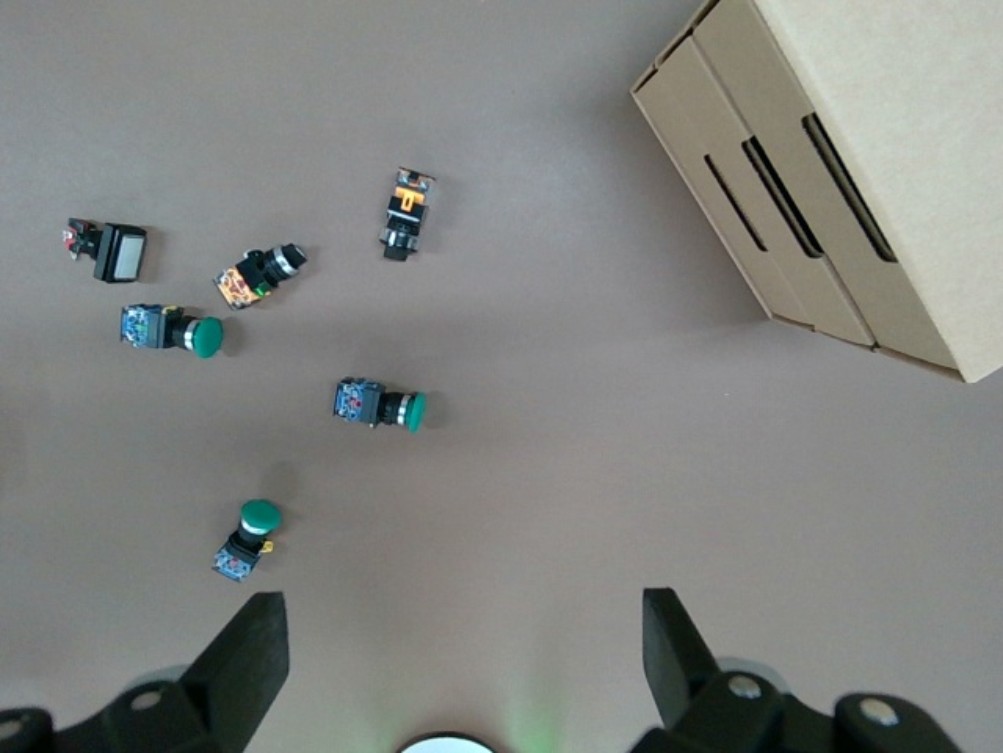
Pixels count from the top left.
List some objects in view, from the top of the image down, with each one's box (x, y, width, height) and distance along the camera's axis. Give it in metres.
beige drawer cabinet: [633, 0, 370, 381]; 0.293 m
blue robot with green top: [334, 376, 92, 57]; 0.549 m

